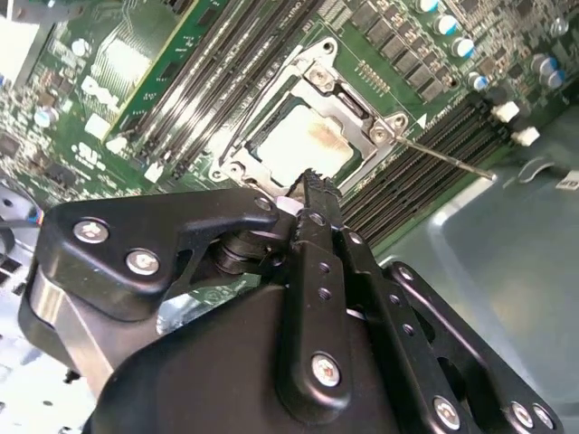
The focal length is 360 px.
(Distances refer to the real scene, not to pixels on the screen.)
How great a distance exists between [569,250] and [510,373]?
0.096m

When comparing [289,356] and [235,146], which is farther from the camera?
[235,146]

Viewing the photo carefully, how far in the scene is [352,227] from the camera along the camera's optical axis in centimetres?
23.3

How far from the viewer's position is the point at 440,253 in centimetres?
20.9

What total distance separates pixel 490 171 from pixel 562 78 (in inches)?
2.25

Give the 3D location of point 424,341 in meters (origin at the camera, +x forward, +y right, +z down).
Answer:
(0.083, 0.032, 0.029)

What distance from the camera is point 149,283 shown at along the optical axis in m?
0.066

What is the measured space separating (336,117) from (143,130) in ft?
0.347

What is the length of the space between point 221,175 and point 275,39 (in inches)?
3.24

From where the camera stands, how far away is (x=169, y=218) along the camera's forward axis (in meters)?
0.085

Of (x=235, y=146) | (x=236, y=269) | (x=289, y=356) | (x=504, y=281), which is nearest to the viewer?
(x=289, y=356)

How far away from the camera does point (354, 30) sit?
174 mm

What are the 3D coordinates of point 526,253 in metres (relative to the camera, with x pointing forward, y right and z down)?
(0.170, 0.114, 0.018)

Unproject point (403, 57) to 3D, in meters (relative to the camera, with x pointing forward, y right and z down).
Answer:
(0.174, 0.056, -0.077)

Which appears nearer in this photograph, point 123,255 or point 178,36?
point 123,255

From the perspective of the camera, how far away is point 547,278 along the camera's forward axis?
155mm

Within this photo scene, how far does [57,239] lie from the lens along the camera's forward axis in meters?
0.064

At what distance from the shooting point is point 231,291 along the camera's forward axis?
0.266 m

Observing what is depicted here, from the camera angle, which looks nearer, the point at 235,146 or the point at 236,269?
the point at 236,269

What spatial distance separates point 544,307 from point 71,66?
251 mm

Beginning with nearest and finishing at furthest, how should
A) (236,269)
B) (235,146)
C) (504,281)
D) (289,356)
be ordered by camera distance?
(289,356)
(236,269)
(504,281)
(235,146)

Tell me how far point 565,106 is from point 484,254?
0.307 feet

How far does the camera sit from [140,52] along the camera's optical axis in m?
0.180
